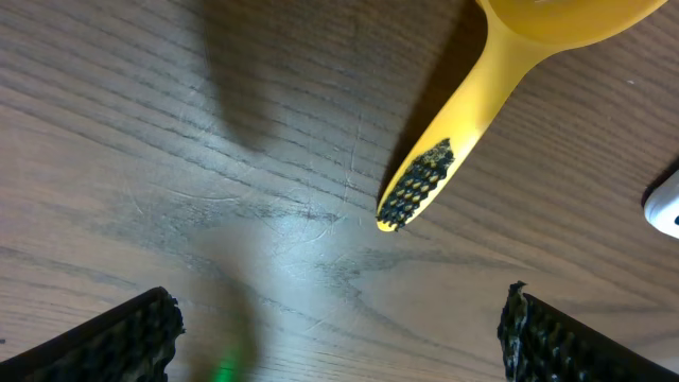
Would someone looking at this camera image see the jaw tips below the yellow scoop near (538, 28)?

Yes.

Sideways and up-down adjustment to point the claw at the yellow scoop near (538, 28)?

Right 5.8 centimeters, up 7.1 centimeters.

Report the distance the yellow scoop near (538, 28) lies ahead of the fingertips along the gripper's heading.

About 4.0 centimeters.

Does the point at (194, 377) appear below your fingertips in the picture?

Yes.

